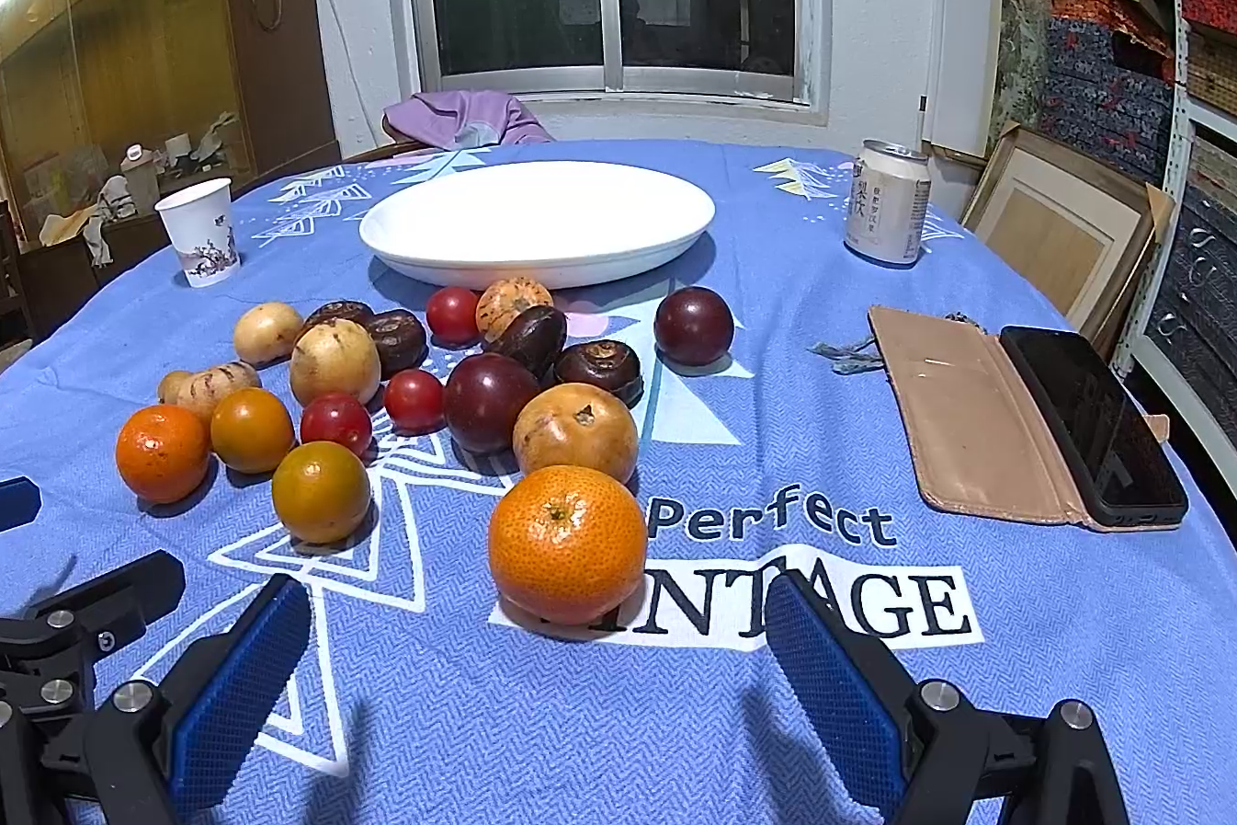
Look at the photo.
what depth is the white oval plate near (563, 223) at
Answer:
Roughly 0.427 m
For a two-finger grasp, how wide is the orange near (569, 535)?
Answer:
Roughly 0.044 m
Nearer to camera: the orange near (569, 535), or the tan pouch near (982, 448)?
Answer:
The orange
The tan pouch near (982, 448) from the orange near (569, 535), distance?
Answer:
Roughly 0.201 m
